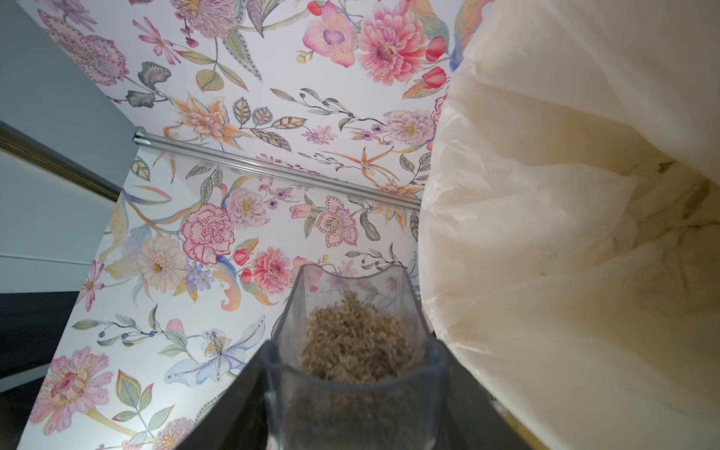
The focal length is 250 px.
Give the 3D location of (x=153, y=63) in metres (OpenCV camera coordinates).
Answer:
(-0.391, -0.280, 0.495)

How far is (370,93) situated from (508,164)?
341 millimetres

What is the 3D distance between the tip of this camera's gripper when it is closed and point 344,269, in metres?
0.74

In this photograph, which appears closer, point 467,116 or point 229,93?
point 467,116

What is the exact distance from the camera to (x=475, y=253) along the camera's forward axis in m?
0.19

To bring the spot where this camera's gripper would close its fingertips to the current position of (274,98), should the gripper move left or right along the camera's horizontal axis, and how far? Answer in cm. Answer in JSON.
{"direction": "left", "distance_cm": 16.4}

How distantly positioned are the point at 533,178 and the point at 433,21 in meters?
0.26

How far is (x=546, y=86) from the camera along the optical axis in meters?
0.18

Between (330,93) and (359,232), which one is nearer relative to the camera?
(330,93)

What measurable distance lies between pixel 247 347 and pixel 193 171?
539mm

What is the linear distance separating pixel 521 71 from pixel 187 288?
86.9cm

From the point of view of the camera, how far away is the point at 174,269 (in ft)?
2.42

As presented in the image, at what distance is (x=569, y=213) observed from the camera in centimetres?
18.3

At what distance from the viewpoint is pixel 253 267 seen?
786mm

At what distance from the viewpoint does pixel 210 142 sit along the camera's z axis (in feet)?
2.53

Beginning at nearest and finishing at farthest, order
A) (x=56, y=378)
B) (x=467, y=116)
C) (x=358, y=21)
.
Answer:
1. (x=467, y=116)
2. (x=358, y=21)
3. (x=56, y=378)

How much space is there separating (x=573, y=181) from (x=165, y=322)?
90.9 centimetres

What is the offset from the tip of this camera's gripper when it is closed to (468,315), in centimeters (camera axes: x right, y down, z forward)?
(8.9, 2.1, 9.6)

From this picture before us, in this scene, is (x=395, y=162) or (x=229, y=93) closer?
(x=229, y=93)

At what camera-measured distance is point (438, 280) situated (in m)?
0.20

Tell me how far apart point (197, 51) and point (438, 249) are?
0.52 meters

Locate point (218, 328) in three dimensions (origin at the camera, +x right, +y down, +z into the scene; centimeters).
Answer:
(-38.5, 30.5, 72.7)

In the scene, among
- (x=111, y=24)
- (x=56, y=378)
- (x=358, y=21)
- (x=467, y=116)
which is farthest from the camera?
(x=56, y=378)

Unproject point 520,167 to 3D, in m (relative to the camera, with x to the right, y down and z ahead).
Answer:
(0.131, -0.035, 0.194)

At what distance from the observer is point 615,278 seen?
202 millimetres

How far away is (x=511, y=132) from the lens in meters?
0.20

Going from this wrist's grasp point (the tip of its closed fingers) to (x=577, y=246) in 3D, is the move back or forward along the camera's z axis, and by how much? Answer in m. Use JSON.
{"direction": "forward", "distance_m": 0.093}
